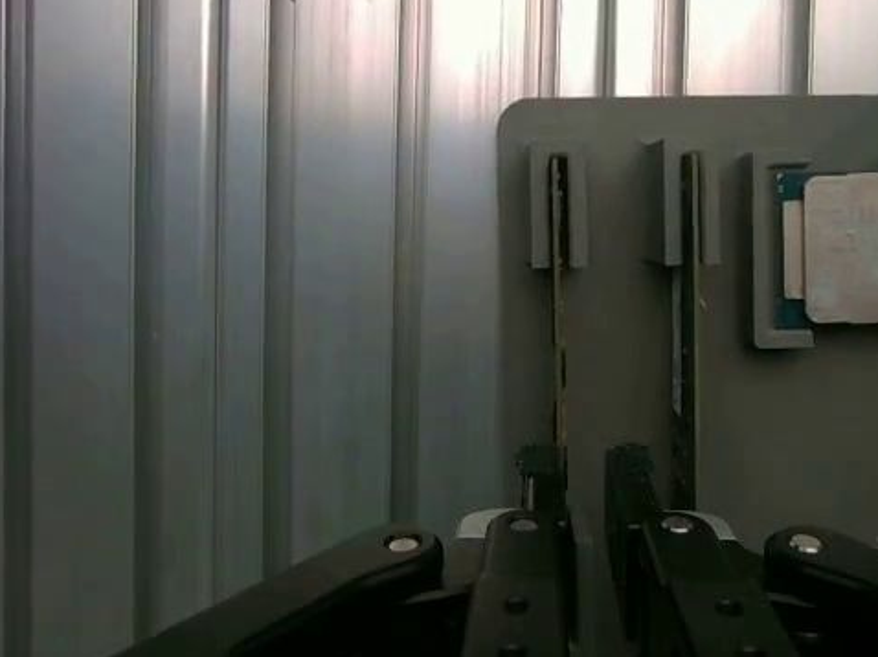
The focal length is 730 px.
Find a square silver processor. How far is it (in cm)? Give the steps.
Location: (866, 233)
Endpoints: (865, 173), (865, 323)
Size in pixels = 323 - 173 = 150 px
Physical size ~ 4.3 cm
Distance from the camera = focal length * physical size / size in pixels = 730 * 4.3 / 150 = 20.9 cm
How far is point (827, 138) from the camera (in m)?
0.22
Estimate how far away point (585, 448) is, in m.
0.22
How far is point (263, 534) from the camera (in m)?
0.22
